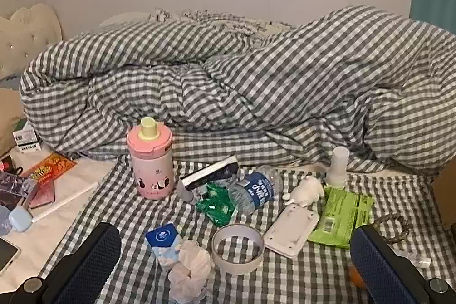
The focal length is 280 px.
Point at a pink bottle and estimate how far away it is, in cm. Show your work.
Location: (149, 162)
Edges: (129, 159), (172, 157)
Apparent size = sqrt((172 - 129)^2 + (159 - 157)^2) = 43 px
Real size: about 8.1 cm
Depth = focal length * real size / apparent size = 280 * 8.1 / 43 = 52.7 cm
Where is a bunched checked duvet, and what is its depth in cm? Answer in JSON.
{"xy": [268, 89], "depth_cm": 51.5}
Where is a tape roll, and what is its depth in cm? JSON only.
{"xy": [237, 267], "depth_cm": 38.6}
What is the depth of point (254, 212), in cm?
50.8
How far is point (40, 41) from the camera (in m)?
1.210
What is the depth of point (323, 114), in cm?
55.9
